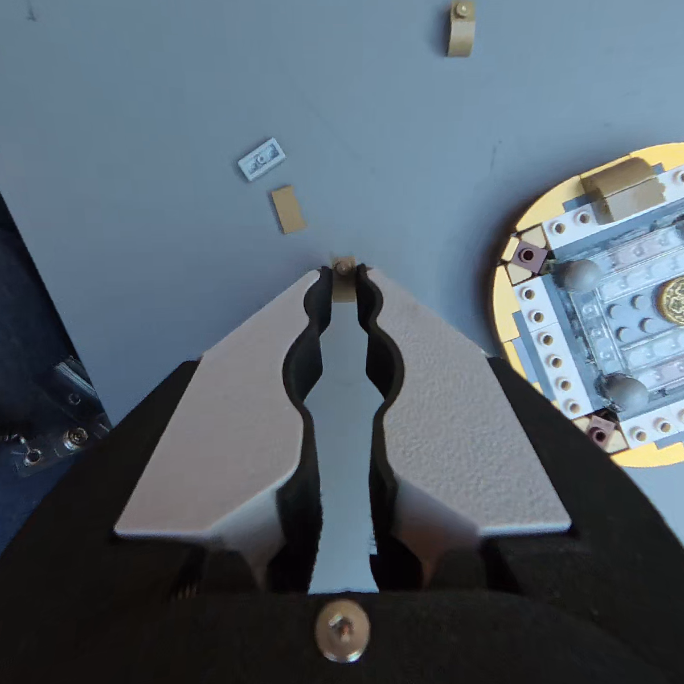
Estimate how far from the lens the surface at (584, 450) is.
7.6 centimeters
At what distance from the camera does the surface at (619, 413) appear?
15.1 centimeters
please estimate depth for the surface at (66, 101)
16.9 centimeters
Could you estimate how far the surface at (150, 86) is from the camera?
16.5 centimeters
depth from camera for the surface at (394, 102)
15.9 centimeters
